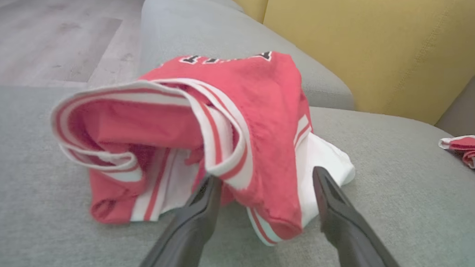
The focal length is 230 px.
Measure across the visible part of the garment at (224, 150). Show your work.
Physical size: about 17.0 cm
Endpoints: (92, 198), (310, 120)
Size in the image = sqrt((310 - 92)^2 + (198 - 120)^2) = 232 px
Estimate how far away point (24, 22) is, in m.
1.223
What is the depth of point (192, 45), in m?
0.529
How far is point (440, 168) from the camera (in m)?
0.309
